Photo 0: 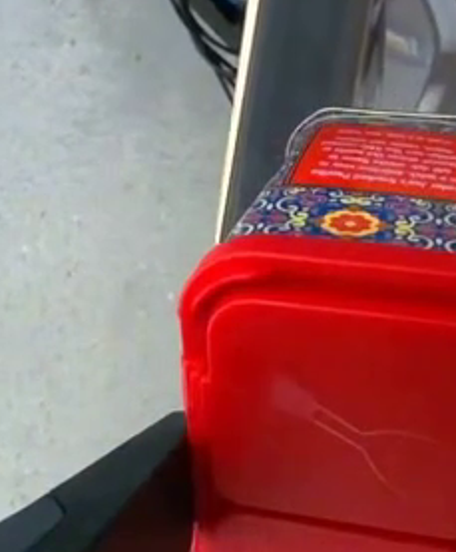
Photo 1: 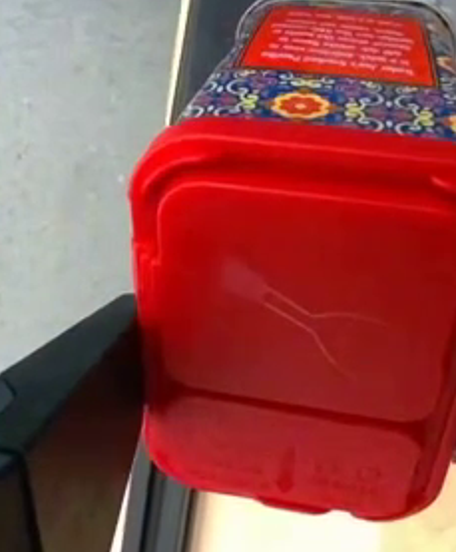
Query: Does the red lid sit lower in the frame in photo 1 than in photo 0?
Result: No
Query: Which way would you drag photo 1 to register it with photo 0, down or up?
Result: Down
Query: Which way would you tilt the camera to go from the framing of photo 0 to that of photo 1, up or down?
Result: Down
